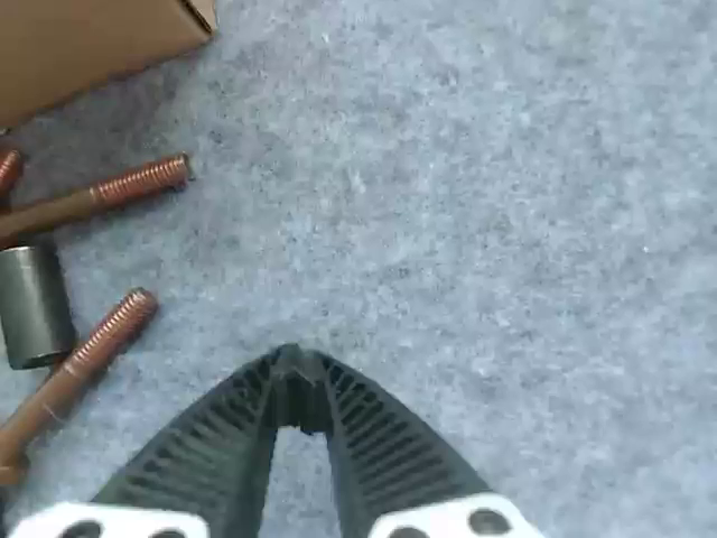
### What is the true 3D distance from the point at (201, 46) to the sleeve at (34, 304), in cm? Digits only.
9.1

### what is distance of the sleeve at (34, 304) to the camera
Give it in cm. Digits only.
15.0

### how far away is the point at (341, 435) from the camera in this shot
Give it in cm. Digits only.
9.5

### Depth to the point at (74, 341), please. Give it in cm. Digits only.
15.2

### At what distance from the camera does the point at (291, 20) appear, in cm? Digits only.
15.1

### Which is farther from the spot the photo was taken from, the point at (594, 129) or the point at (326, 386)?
point at (594, 129)

